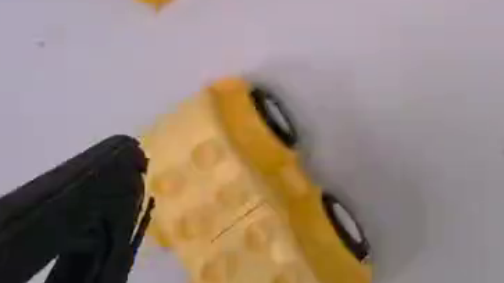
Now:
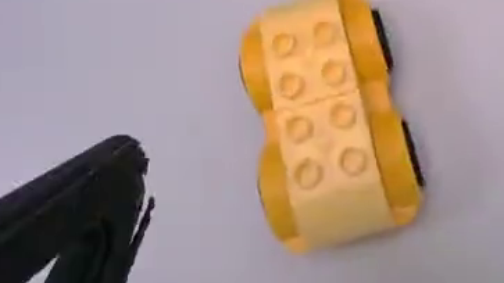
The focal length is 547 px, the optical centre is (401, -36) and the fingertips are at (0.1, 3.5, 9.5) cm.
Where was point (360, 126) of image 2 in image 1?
[279, 238]
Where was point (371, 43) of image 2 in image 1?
[262, 131]
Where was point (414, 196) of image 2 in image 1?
[359, 277]
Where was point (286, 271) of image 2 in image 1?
out of view
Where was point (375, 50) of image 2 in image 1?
[269, 138]
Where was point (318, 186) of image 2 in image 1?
out of view
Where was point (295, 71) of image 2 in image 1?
[189, 210]
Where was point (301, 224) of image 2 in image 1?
out of view
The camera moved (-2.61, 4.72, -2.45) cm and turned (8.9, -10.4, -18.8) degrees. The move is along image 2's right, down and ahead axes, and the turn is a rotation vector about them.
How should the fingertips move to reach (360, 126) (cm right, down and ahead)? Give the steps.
In image 1: (279, 238)
Lens distortion: small
Corrected for the turn = (279, 238) rotated by (-8.9, 10.4, 18.8) degrees = (273, 296)
Parallax in y = 296 − 126 = 170 px
Pixels from centre = 296 − (-36) = 332 px
Depth = (focal length × move down − pixels from centre × move ahead) ÷ parallax = (547 × 4.72 − 332 × (-2.45)) ÷ 170 = (2581.84 − (-813.4)) ÷ 170 = 3395.24 ÷ 170 = 20.0 cm
Right of the camera = (x − centre x) × depth ÷ focal length = (360 − 401) × 20.0 ÷ 547 = -1.5 cm
Down from the camera = (y − centre y) × depth ÷ focal length = (126 − (-36)) × 20.0 ÷ 547 = 5.9 cm
From the fingertips = (right, down, depth) − fingertips = (-1.5, 5.9, 20.0) − (0.1, 3.5, 9.5) = (-1.6, 2.4, 10.5) cm
Would closing now pinch that exact spot? no
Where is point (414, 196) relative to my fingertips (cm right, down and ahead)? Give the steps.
In image 1: (359, 277)
Lens distortion: small
Corrected for the turn = (359, 277) rotated by (-8.9, 10.4, 18.8) degrees = (335, 377)
Parallax in y = 377 − 196 = 181 px
Pixels from centre = 377 − (-36) = 413 px
Depth = (focal length × move down − pixels from centre × move ahead) ÷ parallax = (547 × 4.72 − 413 × (-2.45)) ÷ 181 = (2581.84 − (-1011.85)) ÷ 181 = 3593.69 ÷ 181 = 19.9 cm
Right of the camera = (x − centre x) × depth ÷ focal length = (414 − 401) × 19.9 ÷ 547 = 0.5 cm
Down from the camera = (y − centre y) × depth ÷ focal length = (196 − (-36)) × 19.9 ÷ 547 = 8.4 cm
From the fingertips = (right, down, depth) − fingertips = (0.5, 8.4, 19.9) − (0.1, 3.5, 9.5) = (0.4, 4.9, 10.4) cm
Would closing now pinch that exact spot? no
